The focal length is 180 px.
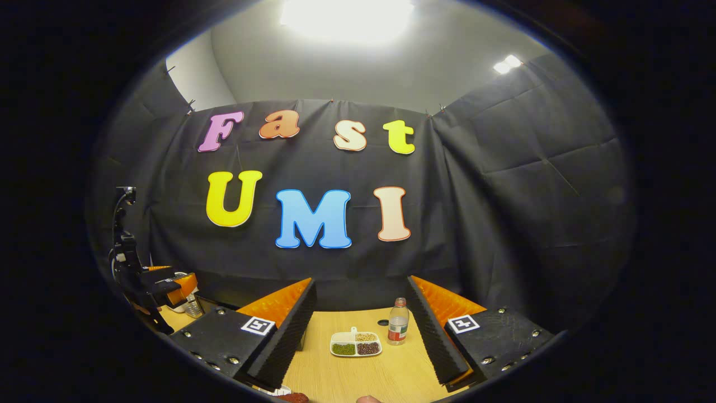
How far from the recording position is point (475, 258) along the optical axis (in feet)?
2.145

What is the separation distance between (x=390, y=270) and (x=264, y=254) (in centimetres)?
54.2

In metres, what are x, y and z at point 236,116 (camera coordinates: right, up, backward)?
(-0.718, 0.584, -0.739)

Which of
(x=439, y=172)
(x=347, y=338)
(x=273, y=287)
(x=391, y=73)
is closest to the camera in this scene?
(x=347, y=338)

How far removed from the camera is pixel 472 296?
621 mm

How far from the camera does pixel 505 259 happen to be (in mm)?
530

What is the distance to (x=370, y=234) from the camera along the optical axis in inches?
29.29

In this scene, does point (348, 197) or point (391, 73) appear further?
point (391, 73)

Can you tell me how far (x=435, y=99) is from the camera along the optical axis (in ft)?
5.516

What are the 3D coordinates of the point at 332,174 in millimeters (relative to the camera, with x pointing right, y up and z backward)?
(-119, 153, -774)

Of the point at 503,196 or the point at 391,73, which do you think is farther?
the point at 391,73

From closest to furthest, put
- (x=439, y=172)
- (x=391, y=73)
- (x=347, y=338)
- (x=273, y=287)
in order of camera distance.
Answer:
(x=347, y=338), (x=273, y=287), (x=439, y=172), (x=391, y=73)

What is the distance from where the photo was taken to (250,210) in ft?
2.223

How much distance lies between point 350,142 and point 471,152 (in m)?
0.604

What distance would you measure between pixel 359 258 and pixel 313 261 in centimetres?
18.9

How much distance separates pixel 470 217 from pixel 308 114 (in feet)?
3.306

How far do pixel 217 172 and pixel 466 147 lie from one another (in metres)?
1.257

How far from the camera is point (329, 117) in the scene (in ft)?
2.786

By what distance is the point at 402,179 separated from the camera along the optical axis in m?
0.831

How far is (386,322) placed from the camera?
1.761 feet

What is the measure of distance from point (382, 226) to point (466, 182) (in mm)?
484

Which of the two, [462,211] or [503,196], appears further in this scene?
[462,211]

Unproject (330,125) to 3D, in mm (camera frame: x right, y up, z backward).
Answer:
(-151, 468, -836)
